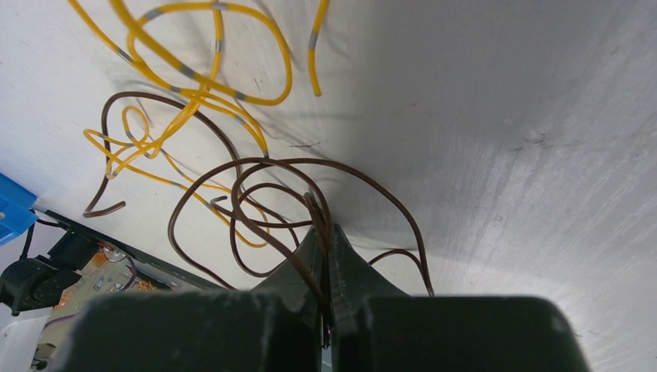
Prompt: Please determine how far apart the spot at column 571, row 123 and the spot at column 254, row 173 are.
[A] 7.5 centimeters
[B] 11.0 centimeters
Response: [B] 11.0 centimeters

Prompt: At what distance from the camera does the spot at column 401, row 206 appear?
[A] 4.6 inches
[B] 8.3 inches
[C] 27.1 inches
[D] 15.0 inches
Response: [A] 4.6 inches

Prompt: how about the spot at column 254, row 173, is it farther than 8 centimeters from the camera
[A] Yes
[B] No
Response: [A] Yes

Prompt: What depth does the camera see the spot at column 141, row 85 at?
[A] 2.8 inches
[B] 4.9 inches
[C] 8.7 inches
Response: [B] 4.9 inches

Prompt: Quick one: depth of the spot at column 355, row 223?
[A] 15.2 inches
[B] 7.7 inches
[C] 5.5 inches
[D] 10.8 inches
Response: [C] 5.5 inches

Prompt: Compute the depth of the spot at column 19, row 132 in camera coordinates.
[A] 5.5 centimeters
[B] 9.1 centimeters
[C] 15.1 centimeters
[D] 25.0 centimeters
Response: [D] 25.0 centimeters

